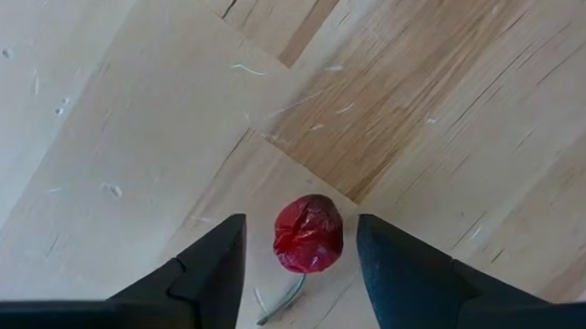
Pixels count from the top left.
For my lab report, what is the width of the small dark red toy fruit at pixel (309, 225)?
Around 2.1 centimeters.
